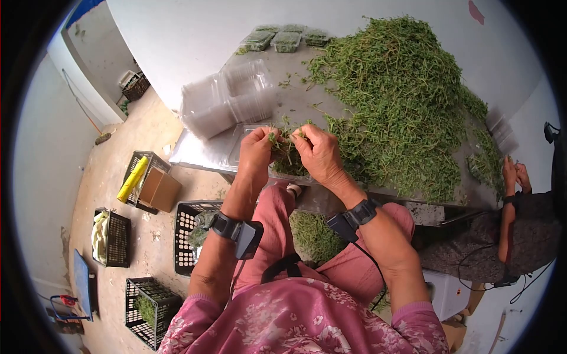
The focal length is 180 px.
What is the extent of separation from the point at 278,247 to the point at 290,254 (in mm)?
45

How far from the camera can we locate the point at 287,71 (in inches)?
22.05

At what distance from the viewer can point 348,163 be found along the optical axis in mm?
412

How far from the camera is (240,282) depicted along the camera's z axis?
42.7cm

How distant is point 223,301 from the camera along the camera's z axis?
26.0 centimetres

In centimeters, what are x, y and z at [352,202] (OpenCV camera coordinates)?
(10.6, 3.4, 29.6)

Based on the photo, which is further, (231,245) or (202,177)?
(202,177)

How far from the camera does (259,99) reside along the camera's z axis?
386 millimetres

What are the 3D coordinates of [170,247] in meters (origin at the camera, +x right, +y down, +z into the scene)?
(-0.917, 0.499, 1.105)

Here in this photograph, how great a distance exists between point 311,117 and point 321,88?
0.14m

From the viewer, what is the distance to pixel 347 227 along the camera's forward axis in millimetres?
312

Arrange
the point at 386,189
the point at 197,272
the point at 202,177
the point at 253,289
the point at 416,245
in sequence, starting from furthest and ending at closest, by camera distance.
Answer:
the point at 202,177, the point at 416,245, the point at 386,189, the point at 253,289, the point at 197,272

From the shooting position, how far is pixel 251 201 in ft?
1.01

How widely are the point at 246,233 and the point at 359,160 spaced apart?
308 mm

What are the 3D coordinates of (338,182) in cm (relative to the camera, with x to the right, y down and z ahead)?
(8.1, 0.1, 29.8)

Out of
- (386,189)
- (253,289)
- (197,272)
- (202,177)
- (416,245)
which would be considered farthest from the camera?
(202,177)

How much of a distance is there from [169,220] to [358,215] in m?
1.44

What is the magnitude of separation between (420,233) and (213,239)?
47.97 inches

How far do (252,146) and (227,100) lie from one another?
15.1cm

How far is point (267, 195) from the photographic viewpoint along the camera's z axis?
0.55 m

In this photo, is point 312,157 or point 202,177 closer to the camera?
point 312,157

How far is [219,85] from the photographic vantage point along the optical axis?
1.240 feet

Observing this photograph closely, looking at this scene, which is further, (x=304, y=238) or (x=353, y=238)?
(x=304, y=238)
